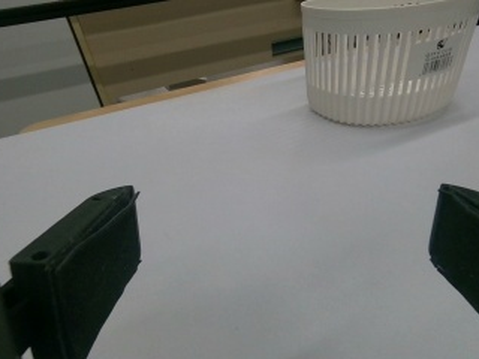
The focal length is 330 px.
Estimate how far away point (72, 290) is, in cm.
6.3
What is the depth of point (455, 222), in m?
0.08
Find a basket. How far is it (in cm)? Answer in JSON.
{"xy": [386, 47], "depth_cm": 25.6}
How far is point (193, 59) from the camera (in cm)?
141.3
